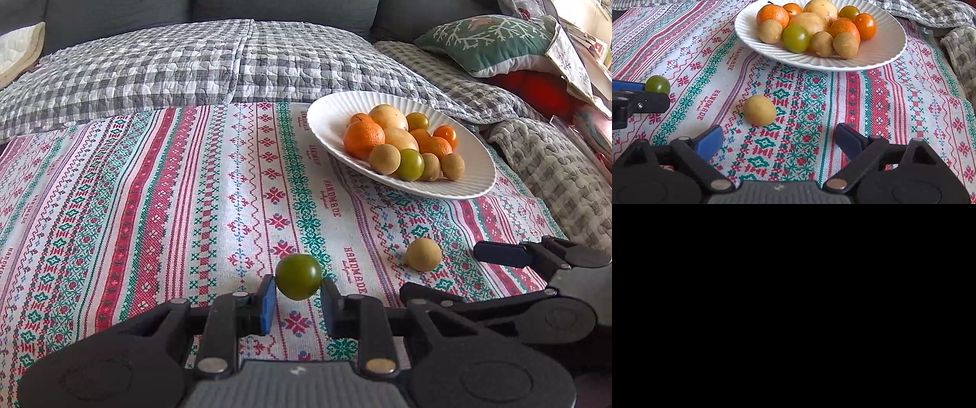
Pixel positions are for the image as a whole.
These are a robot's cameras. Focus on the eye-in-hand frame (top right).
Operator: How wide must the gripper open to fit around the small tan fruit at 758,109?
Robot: About 2.6 centimeters
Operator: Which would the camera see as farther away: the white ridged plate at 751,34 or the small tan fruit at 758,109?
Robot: The white ridged plate
